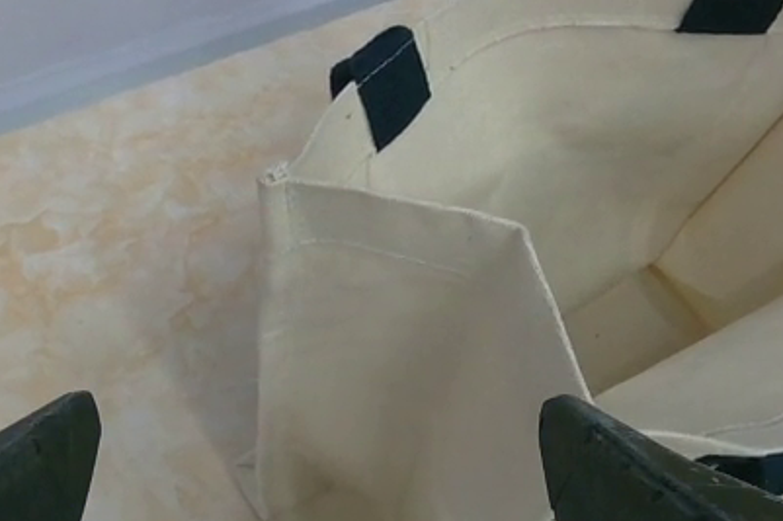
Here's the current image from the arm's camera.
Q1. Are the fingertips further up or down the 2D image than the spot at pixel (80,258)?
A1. Down

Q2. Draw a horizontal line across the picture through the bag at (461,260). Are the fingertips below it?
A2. Yes

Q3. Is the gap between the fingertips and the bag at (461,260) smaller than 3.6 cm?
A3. No

